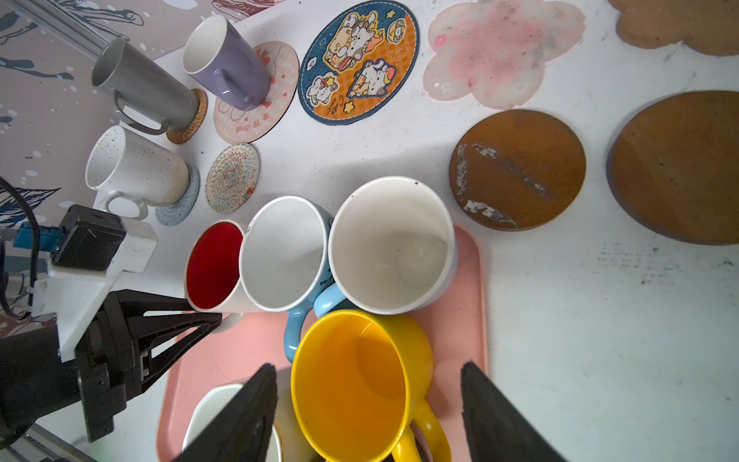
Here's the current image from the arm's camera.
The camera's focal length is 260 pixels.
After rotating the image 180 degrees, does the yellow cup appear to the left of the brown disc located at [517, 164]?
no

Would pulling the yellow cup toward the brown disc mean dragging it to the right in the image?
yes

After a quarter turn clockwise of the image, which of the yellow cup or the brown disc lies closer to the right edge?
the brown disc

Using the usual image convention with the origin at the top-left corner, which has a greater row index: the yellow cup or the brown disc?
the yellow cup

